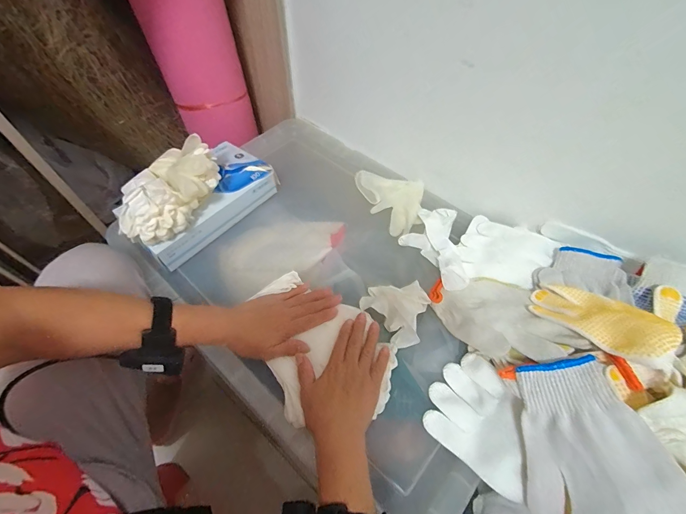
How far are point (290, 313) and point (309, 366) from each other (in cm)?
8.6

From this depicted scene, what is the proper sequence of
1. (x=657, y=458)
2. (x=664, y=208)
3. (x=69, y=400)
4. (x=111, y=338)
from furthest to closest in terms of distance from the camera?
(x=664, y=208) → (x=69, y=400) → (x=111, y=338) → (x=657, y=458)

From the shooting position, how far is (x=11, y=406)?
1.251ft

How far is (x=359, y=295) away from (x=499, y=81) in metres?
0.632

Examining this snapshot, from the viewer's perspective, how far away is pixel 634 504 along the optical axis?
0.283 m

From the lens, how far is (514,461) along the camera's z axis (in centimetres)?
36.5

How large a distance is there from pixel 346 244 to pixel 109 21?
0.615m

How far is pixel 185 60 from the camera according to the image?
2.189ft

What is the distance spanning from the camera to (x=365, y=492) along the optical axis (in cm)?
31.5

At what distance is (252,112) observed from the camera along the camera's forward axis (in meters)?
0.798

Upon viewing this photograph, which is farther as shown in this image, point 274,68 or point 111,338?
point 274,68

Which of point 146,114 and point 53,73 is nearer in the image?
point 53,73

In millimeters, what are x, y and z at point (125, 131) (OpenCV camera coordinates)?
(-506, -292, 757)

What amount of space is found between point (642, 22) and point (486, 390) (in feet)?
2.520

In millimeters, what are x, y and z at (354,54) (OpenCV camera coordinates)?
(25, -444, 715)

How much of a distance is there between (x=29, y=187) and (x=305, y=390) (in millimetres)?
570

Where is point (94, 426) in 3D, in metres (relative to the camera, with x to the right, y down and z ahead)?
(-0.330, 0.225, 0.432)

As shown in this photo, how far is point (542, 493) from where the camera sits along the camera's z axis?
0.334m

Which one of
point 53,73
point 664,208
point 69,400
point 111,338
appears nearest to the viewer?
point 111,338

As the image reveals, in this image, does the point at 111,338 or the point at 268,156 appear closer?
the point at 111,338

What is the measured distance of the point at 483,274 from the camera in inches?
20.57

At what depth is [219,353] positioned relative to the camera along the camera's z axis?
47.2cm

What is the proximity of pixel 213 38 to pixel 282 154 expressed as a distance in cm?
25.7
